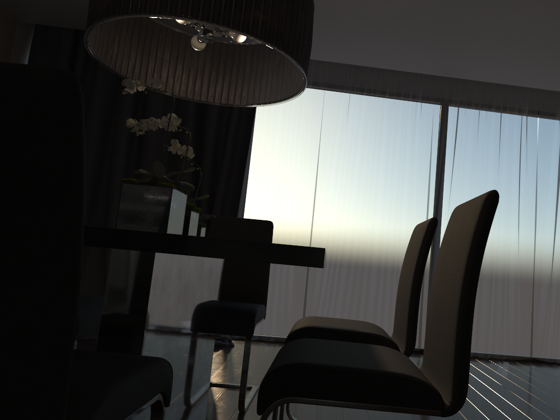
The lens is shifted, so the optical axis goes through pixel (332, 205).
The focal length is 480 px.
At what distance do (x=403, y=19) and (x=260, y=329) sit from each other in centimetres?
287

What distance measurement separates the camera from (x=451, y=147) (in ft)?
15.4

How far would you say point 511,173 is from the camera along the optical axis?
4.80 metres

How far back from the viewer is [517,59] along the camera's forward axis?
12.6 ft

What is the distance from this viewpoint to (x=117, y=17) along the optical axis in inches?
57.4

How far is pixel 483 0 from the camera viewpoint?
3.09 metres

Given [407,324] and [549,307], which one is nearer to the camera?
[407,324]

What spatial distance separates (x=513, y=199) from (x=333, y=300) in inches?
80.0

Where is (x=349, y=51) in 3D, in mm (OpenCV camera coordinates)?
(141, -1273, 3987)

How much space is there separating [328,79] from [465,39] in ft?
4.92

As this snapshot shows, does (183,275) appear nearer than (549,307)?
Yes

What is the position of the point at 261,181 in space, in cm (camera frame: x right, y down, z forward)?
(-68, -22, 454)

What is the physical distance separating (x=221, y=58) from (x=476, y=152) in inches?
141

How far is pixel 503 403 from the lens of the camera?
115 inches

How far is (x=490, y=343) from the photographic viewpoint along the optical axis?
14.9 feet

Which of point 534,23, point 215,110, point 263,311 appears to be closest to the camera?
point 263,311

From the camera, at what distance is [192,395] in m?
1.83

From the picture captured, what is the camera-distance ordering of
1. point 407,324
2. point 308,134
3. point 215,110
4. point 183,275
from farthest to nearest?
point 308,134 → point 215,110 → point 407,324 → point 183,275

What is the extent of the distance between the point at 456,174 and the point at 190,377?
11.6 feet

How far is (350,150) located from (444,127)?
982mm

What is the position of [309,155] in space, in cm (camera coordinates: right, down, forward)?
(-23, -48, 459)

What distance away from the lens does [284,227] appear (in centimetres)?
449

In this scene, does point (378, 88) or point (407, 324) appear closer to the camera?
point (407, 324)
